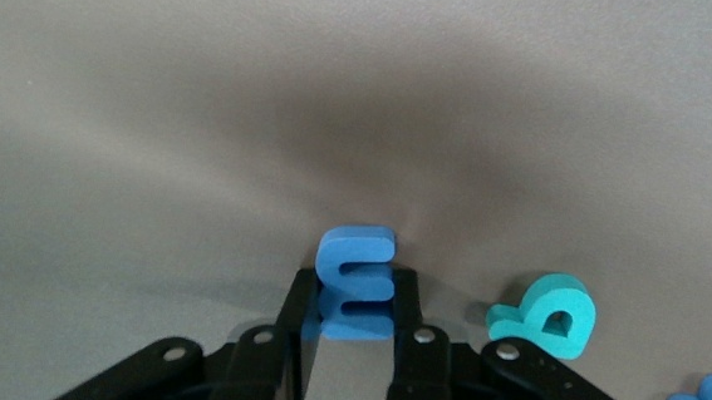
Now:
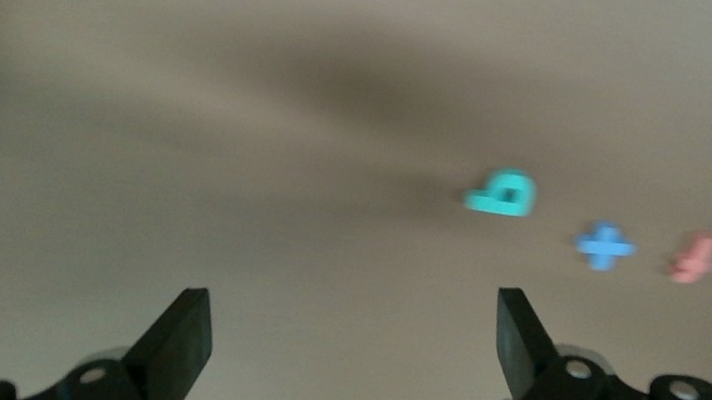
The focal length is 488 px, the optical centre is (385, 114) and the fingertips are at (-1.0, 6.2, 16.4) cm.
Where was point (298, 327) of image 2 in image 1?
out of view
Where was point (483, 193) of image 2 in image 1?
[518, 317]
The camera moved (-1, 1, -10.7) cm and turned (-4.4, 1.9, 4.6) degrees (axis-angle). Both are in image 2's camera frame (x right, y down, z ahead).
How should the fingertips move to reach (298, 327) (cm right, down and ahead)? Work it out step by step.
Match in image 1: out of view, so can't triangulate
Depth ~ 29.9 cm
Right of the camera ~ -5.4 cm
Down from the camera ~ 13.2 cm
From the fingertips = (right, down, depth) - fingertips = (-5.4, 13.2, 29.9) - (-1.0, 6.2, 16.4) = (-4.4, 7.0, 13.5) cm
Between the fingers? no
